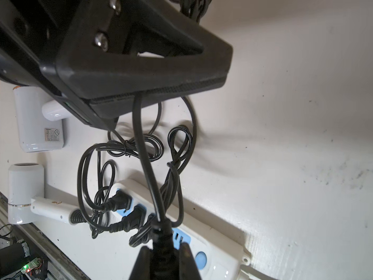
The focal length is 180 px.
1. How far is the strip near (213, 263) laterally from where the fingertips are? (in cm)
5.5 cm right, more or less.
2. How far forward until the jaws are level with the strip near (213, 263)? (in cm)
5.8 cm from the fingertips.
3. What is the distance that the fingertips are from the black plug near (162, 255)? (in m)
0.008 m, roughly.
